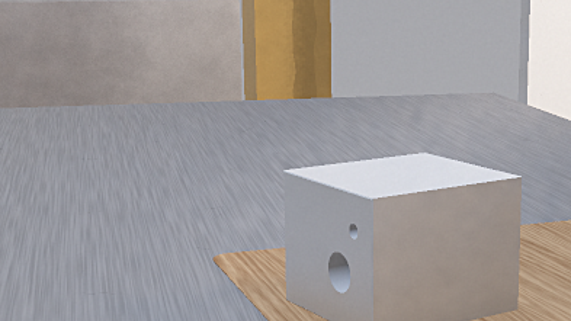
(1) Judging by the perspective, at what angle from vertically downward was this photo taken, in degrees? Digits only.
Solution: 79
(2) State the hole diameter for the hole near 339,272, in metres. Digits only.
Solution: 0.018
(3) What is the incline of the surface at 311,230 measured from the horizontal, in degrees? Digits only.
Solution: 90
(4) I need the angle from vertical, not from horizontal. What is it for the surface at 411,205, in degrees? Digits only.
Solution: 0
